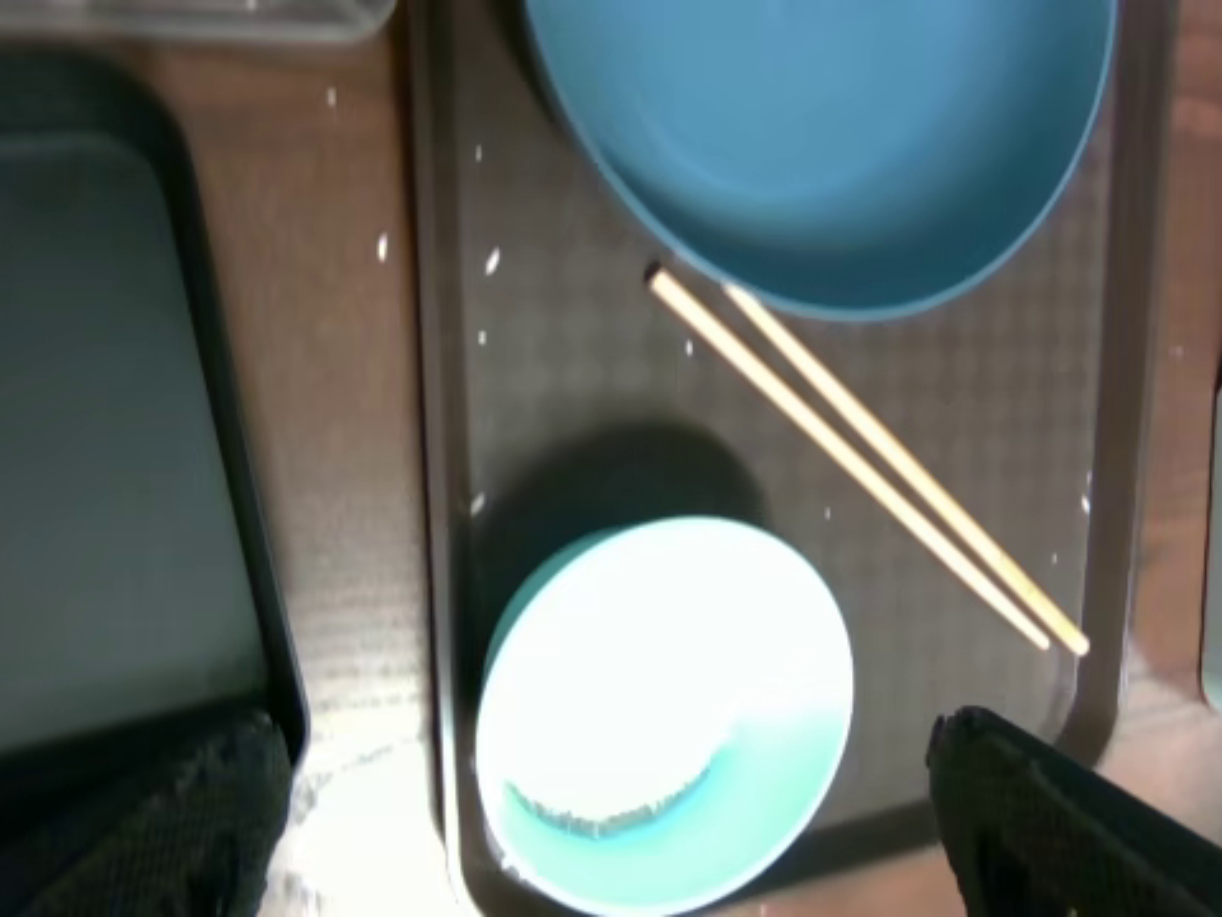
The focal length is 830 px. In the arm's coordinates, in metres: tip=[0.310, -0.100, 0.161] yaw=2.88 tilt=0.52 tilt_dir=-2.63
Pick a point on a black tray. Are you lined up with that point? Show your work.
Black tray: pixel (579, 398)
Going straight down, the gripper lands at: (389, 515)
Offset right in the image ~ 0.061 m
Offset up in the image ~ 0.036 m
Image right, in the arm's axes = (cos(yaw), sin(yaw)) = (cos(2.88), sin(2.88)) = (-0.966, 0.259)
Image up, in the arm's axes = (-sin(yaw), cos(yaw)) = (-0.259, -0.966)
Move = offset right * image right + offset up * image up = 0.061 * (-0.966, 0.259) + 0.036 * (-0.259, -0.966) = (-0.068, -0.019) m
New position = tip + move = (0.310, -0.100) + (-0.068, -0.019) = (0.242, -0.119) m
Length of the move = sqrt((-0.068)**2 + (-0.019)**2) = 0.071 m
Lined up (within 0.02 m)? 0.071 >= 0.02, so no
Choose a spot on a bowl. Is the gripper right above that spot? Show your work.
Bowl: pixel (668, 666)
Going straight down, the gripper lands at: (389, 515)
Offset right in the image ~ 0.092 m
Offset up in the image ~ -0.056 m
Image right, in the arm's axes = (cos(yaw), sin(yaw)) = (cos(2.88), sin(2.88)) = (-0.966, 0.259)
Image up, in the arm's axes = (-sin(yaw), cos(yaw)) = (-0.259, -0.966)
Move = offset right * image right + offset up * image up = 0.092 * (-0.966, 0.259) + (-0.056) * (-0.259, -0.966) = (-0.074, 0.078) m
New position = tip + move = (0.310, -0.100) + (-0.074, 0.078) = (0.236, -0.022) m
Length of the move = sqrt((-0.074)**2 + 0.078**2) = 0.108 m
Lined up (within 0.02 m)? 0.108 >= 0.02, so no
